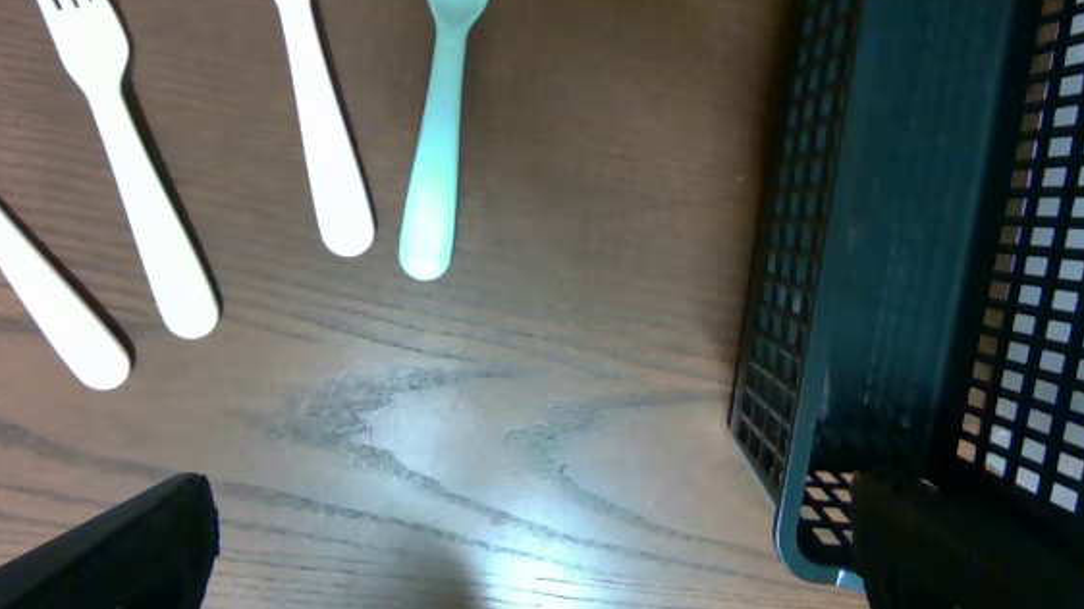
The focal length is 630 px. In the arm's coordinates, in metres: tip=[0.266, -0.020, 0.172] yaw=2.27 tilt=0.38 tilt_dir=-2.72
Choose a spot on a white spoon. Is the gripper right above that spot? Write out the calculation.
White spoon: at (91, 351)
Going straight down, the gripper lands at: (506, 318)
Offset right in the image ≈ -0.174 m
Offset up in the image ≈ -0.013 m
Image right, in the arm's axes = (cos(yaw), sin(yaw)) = (cos(2.27), sin(2.27)) = (-0.644, 0.765)
Image up, in the arm's axes = (-sin(yaw), cos(yaw)) = (-0.765, -0.644)
Move = offset right · image right + offset up · image up = -0.174 · (-0.644, 0.765) + (-0.013) · (-0.765, -0.644) = (0.122, -0.125) m
Goal = tip + move = (0.266, -0.020) + (0.122, -0.125) = (0.388, -0.145) m
Distance to move = √(0.122² + (-0.125)²) = 0.175 m
Lined up (within 0.02 m)? 0.175 ≥ 0.02, so no
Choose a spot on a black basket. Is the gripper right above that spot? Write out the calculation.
Black basket: at (953, 328)
Going straight down, the gripper lands at: (506, 318)
Offset right in the image ≈ 0.211 m
Offset up in the image ≈ -0.006 m
Image right, in the arm's axes = (cos(yaw), sin(yaw)) = (cos(2.27), sin(2.27)) = (-0.644, 0.765)
Image up, in the arm's axes = (-sin(yaw), cos(yaw)) = (-0.765, -0.644)
Move = offset right · image right + offset up · image up = 0.211 · (-0.644, 0.765) + (-0.006) · (-0.765, -0.644) = (-0.131, 0.165) m
Goal = tip + move = (0.266, -0.020) + (-0.131, 0.165) = (0.135, 0.145) m
Distance to move = √((-0.131)² + 0.165²) = 0.211 m
Lined up (within 0.02 m)? 0.211 ≥ 0.02, so no
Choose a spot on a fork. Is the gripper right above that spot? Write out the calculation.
Fork: at (81, 20)
Going straight down, the gripper lands at: (506, 318)
Offset right in the image ≈ -0.167 m
Offset up in the image ≈ 0.121 m
Image right, in the arm's axes = (cos(yaw), sin(yaw)) = (cos(2.27), sin(2.27)) = (-0.644, 0.765)
Image up, in the arm's axes = (-sin(yaw), cos(yaw)) = (-0.765, -0.644)
Move = offset right · image right + offset up · image up = -0.167 · (-0.644, 0.765) + 0.121 · (-0.765, -0.644) = (0.015, -0.206) m
Goal = tip + move = (0.266, -0.020) + (0.015, -0.206) = (0.281, -0.226) m
Distance to move = √(0.015² + (-0.206)²) = 0.207 m
Lined up (within 0.02 m)? 0.207 ≥ 0.02, so no
